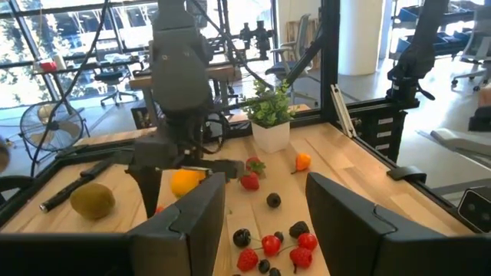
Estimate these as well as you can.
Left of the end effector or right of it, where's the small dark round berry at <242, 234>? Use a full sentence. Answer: In the photo, the small dark round berry at <242, 234> is found to the left of the gripper.
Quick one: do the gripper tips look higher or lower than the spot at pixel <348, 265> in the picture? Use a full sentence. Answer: The gripper tips are higher in the picture.
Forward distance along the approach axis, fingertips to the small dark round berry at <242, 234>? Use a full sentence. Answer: Projected onto the approach axis, the distance from the fingertips to the small dark round berry at <242, 234> comes to 7.0 inches.
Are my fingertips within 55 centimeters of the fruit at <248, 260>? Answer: yes
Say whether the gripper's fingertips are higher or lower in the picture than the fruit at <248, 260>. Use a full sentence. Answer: The gripper's fingertips are higher in the picture.
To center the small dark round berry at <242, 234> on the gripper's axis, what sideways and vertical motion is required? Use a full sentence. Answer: It's 0.7 inches left and 7.1 inches down in the gripper's frame.
